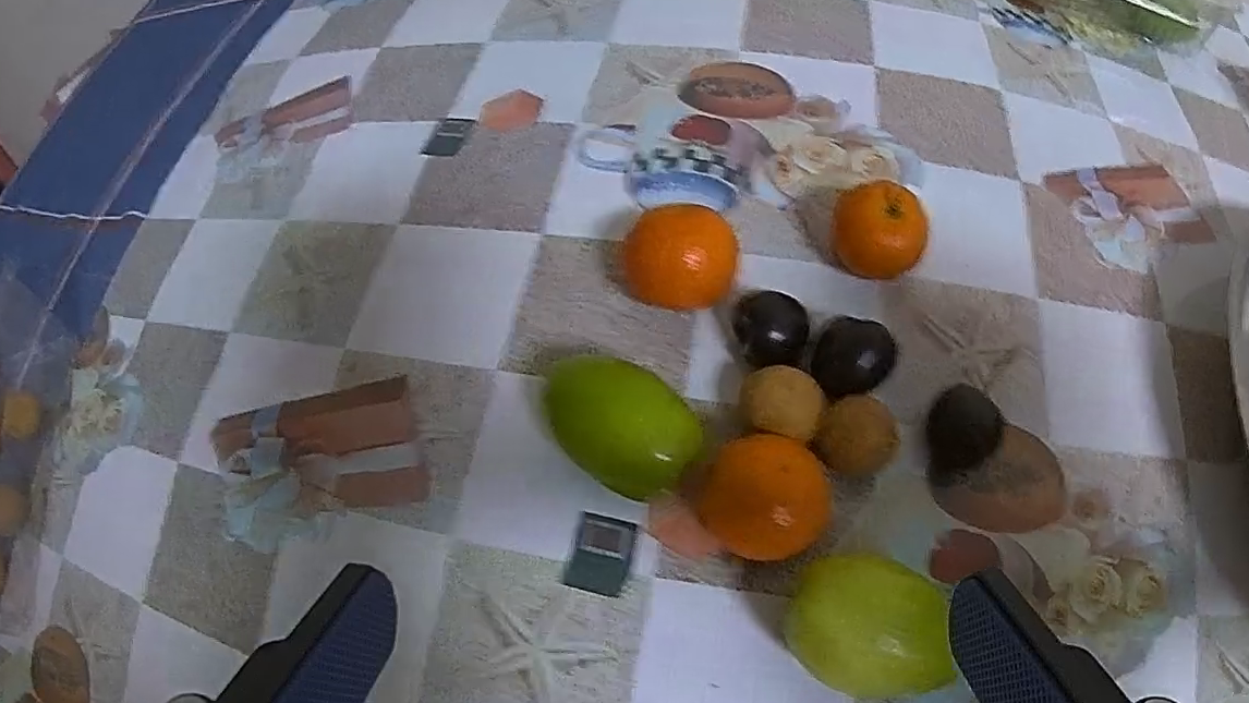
How wide should I open the fingers to get around the orange seen at <766, 489>?
A: 17 cm B: 8 cm C: 4 cm D: 2 cm
C: 4 cm
The pale green oval fruit seen at <621, 425> and the orange seen at <766, 489>: distance?
A: 3 cm B: 2 cm C: 4 cm D: 1 cm
C: 4 cm
Width of the pale green oval fruit seen at <621, 425> please.
A: 2 cm B: 6 cm C: 1 cm D: 3 cm
D: 3 cm
What would the pale green oval fruit seen at <621, 425> measure tip to tip?
A: 9 cm B: 5 cm
B: 5 cm
The pale green oval fruit seen at <621, 425> is how far from the camera?
A: 19 cm B: 42 cm
A: 19 cm
